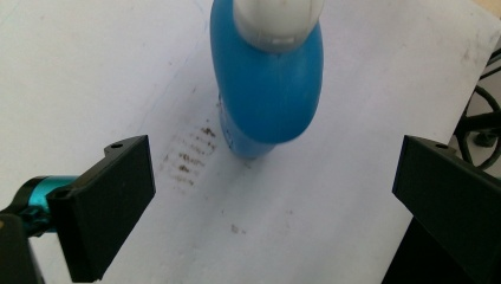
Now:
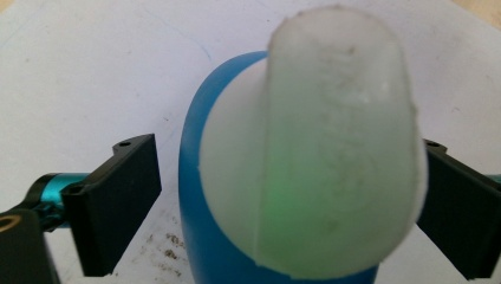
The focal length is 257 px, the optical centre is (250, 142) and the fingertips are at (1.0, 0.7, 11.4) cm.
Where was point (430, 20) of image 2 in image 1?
out of view
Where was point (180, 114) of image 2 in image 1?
[181, 57]
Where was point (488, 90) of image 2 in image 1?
[428, 30]
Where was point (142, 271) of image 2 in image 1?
[163, 182]
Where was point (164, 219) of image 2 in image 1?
[176, 142]
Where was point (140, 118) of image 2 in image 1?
[148, 65]
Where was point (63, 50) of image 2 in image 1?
[74, 8]
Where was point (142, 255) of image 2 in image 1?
[161, 170]
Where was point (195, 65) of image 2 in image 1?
[189, 17]
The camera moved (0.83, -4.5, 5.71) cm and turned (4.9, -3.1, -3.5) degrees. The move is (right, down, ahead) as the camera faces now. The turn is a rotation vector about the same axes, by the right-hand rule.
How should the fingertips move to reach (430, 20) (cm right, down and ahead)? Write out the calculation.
Same point in image 1: out of view, so can't triangulate
Estimated depth ≈ 25.5 cm
Right of the camera ≈ 18.0 cm
Down from the camera ≈ -12.2 cm
Offset = (right, down, depth) - fingertips = (18.0, -12.2, 25.5) - (1.0, 0.7, 11.4) = (17.0, -12.9, 14.1) cm
Would closing now pinch that exact spot? no
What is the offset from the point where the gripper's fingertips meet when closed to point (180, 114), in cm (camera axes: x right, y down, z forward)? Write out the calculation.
Same point in image 1: (181, 57)
Lens distortion: small
With the camera's turn undone = (181, 57) rotated by (-4.9, 3.1, 3.5) degrees = (202, 78)
Disparity in y = 78 - 114 = -36 px
Pixels from centre = 78 - 142 = -64 px
Depth = (focal length · move down - pixels from centre · move ahead) / disparity = (257 · (-4.5) - (-64) · 5.71) / (-36) = (-1156.5 - (-365.44)) / (-36) = -791.06 / (-36) = 22.0 cm
Right of the camera = (x - centre x) · depth / focal length = (180 - 250) · 22.0 / 257 = -6.0 cm
Down from the camera = (y - centre y) · depth / focal length = (114 - 142) · 22.0 / 257 = -2.4 cm
Offset = (right, down, depth) - fingertips = (-6.0, -2.4, 22.0) - (1.0, 0.7, 11.4) = (-7.0, -3.1, 10.6) cm
Would closing now pinch that exact spot? no
